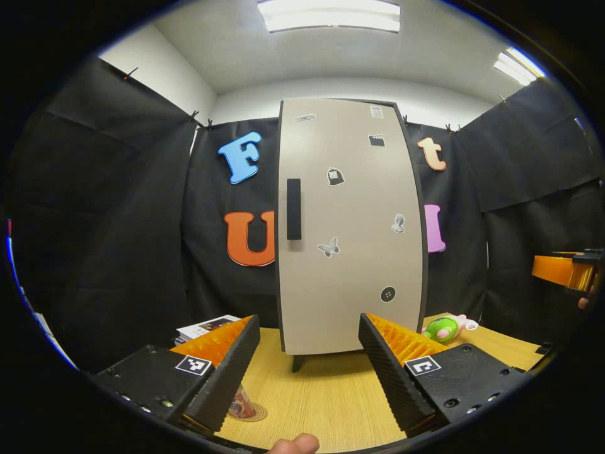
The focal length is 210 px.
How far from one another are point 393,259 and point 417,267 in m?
0.073

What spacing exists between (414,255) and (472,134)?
111.3 cm

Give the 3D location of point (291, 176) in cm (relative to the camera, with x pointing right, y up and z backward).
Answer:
(-2.4, 12.2, -41.9)

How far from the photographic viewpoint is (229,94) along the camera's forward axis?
1470mm

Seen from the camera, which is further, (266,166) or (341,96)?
(341,96)

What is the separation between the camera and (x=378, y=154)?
450mm

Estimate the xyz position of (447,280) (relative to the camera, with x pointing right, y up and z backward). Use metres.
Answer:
(0.748, -0.320, -0.819)

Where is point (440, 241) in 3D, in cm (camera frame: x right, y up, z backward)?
(70.7, -8.2, -85.8)

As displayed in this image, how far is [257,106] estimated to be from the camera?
4.572ft

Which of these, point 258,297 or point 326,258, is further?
point 258,297

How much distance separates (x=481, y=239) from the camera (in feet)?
2.652

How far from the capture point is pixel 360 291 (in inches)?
15.21

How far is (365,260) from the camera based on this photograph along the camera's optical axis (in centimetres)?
40.0

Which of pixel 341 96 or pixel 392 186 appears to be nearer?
pixel 392 186

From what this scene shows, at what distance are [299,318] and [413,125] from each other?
132.8 centimetres

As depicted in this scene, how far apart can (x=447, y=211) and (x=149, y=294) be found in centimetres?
152.8

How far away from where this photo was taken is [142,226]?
0.671 metres

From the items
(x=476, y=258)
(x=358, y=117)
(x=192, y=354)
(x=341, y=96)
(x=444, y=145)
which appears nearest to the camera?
(x=192, y=354)

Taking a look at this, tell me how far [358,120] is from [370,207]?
11.27 inches

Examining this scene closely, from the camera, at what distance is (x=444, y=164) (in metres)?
0.931

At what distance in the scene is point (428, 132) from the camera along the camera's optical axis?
0.970m

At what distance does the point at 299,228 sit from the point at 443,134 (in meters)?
1.293

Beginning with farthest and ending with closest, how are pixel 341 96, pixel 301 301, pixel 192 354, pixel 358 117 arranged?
pixel 341 96
pixel 358 117
pixel 301 301
pixel 192 354
